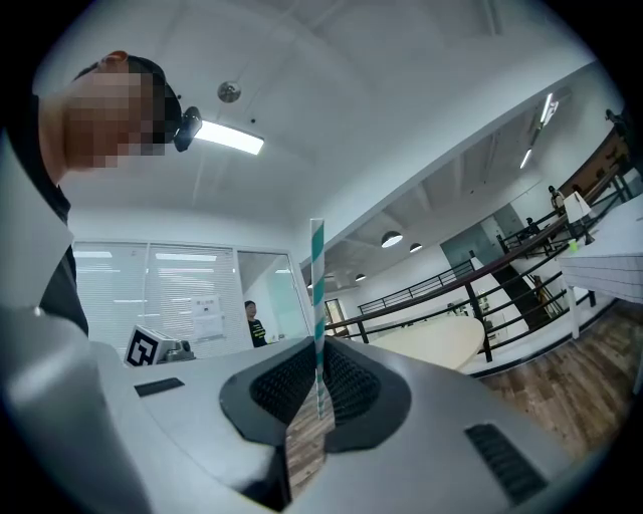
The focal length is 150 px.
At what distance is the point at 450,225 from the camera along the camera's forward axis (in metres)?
5.188

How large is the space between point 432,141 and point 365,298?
25.354 feet

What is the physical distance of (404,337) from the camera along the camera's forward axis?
108.8 cm

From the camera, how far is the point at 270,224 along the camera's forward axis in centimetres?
259.5

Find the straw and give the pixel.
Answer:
[318,292]

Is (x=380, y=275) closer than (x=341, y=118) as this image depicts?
No

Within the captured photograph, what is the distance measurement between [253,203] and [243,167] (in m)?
0.665

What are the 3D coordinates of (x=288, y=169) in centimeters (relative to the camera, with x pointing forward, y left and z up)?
(238.5, 58.3, 155.9)

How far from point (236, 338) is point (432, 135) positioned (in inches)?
127.29

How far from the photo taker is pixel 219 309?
1506 millimetres

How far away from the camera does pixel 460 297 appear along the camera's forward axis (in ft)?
16.205

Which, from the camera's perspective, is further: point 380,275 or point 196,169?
point 380,275

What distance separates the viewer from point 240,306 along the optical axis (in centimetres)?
168.3

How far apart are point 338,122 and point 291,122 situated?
0.707 metres

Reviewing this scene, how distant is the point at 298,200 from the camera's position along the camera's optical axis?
2906 mm

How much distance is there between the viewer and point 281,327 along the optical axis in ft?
7.345

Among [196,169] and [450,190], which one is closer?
[196,169]

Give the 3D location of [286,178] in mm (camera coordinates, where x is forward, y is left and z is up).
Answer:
(2539, 648, 1468)
